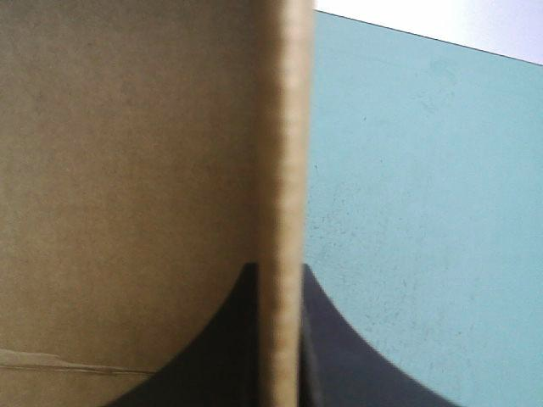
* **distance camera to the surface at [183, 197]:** 15.4 cm
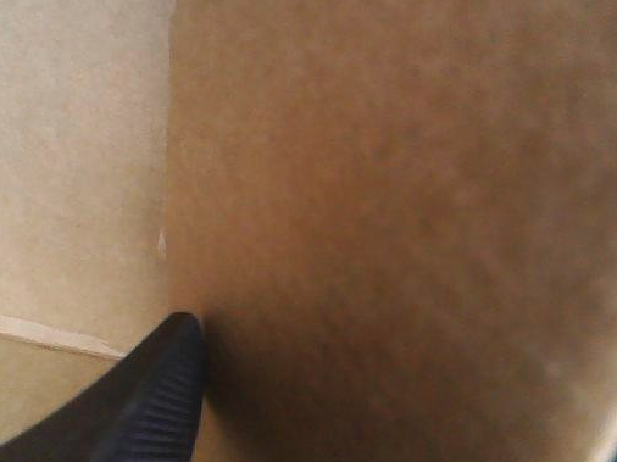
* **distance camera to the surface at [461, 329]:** 7.6 cm
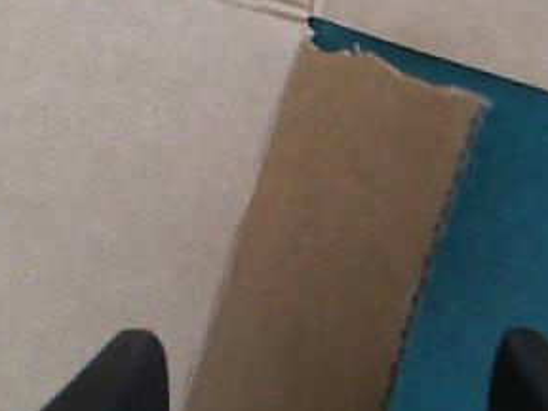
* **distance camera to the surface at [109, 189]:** 20.9 cm
